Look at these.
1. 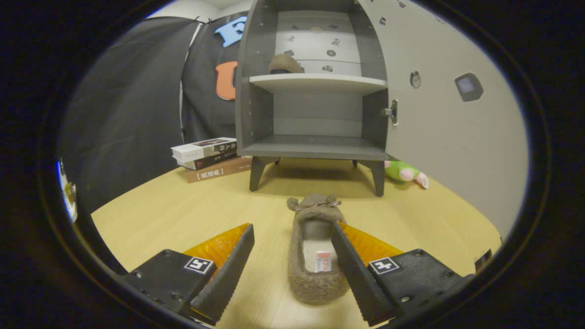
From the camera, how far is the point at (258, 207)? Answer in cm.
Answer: Depth: 33.5 cm.
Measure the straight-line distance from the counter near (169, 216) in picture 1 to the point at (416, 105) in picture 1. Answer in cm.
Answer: Around 57.0 cm, point to point.
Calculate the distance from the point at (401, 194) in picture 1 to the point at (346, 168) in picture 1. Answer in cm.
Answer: I'd say 25.6 cm.
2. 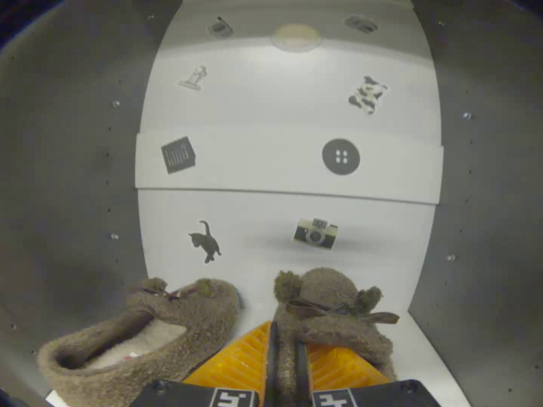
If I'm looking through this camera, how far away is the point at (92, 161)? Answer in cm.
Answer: Roughly 17.9 cm.
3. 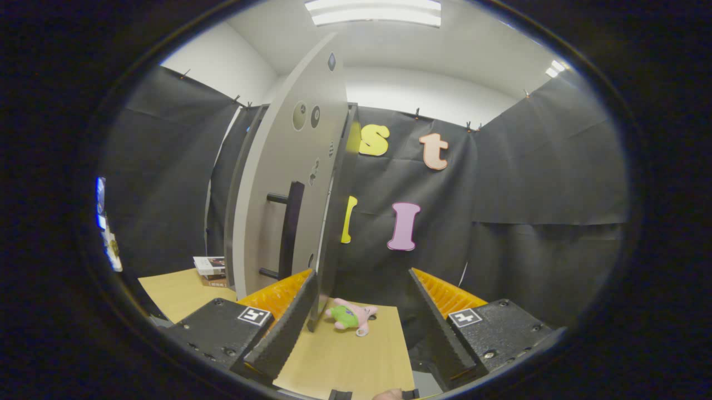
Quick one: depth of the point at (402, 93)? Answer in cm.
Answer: The camera is 123.5 cm from the point at (402, 93).
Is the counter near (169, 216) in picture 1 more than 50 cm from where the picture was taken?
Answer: nope
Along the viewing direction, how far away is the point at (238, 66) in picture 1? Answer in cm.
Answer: I'd say 29.3 cm.
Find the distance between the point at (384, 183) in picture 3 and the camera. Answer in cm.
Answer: The depth is 93.2 cm.
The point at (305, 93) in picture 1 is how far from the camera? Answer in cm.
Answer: Around 51.7 cm.
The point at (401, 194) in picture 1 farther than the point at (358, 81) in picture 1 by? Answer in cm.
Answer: The point at (401, 194) in picture 1 is farther by 4.6 cm.
